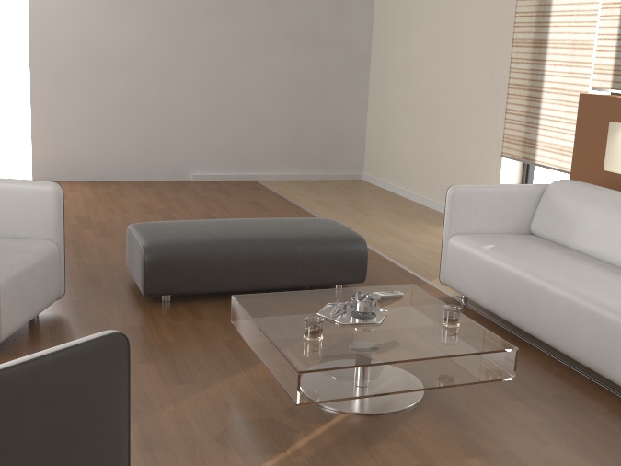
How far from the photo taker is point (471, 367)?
3215mm

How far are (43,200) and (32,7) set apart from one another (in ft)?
13.4

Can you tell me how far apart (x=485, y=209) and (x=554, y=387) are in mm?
1486

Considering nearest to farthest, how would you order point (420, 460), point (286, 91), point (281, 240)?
point (420, 460) → point (281, 240) → point (286, 91)

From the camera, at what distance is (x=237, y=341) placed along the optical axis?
12.9 feet

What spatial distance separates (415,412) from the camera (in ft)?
10.6

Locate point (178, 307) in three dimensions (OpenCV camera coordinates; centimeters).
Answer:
(-70, 39, 439)

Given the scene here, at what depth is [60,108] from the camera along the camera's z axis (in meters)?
7.81

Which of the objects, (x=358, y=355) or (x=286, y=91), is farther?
(x=286, y=91)

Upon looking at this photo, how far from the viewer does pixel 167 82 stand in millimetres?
8087

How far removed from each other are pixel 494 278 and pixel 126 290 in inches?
80.0

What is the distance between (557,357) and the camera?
386 centimetres

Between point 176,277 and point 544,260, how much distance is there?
1.93 metres

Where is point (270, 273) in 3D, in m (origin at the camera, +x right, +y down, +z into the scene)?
(-0.22, 0.23, 4.53)

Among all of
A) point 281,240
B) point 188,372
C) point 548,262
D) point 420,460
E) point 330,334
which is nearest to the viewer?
point 420,460

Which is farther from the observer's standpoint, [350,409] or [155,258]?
[155,258]

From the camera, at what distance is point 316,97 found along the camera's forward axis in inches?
340

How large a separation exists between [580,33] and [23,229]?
3.75 meters

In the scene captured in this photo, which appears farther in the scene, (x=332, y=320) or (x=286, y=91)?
(x=286, y=91)

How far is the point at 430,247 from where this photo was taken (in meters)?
6.00

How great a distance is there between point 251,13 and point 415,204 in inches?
100

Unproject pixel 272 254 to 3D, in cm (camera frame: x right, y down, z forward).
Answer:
(-21, 12, 452)

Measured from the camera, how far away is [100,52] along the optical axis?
7824mm
